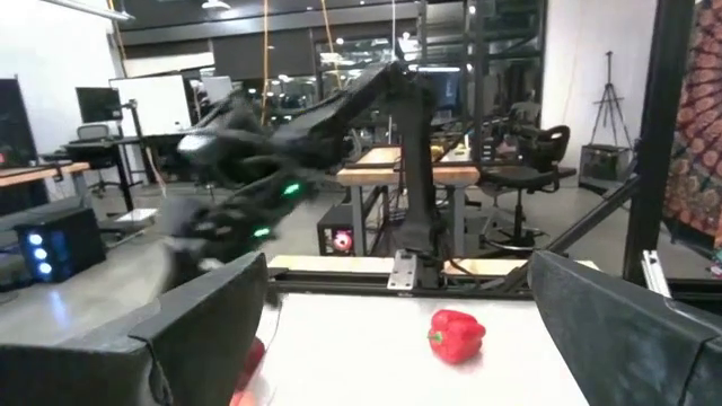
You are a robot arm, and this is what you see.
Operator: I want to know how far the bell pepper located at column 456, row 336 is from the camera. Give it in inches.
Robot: It's roughly 20.1 in from the lens.
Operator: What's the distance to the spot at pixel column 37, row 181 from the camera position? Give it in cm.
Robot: I'd say 289.8 cm.
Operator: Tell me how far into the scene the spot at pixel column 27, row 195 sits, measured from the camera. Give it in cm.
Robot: Roughly 280.4 cm.
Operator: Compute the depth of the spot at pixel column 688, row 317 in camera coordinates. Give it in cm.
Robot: Depth: 6.5 cm.
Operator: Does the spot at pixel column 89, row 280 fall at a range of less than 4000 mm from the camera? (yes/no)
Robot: yes
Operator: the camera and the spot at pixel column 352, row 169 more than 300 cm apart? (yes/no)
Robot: no
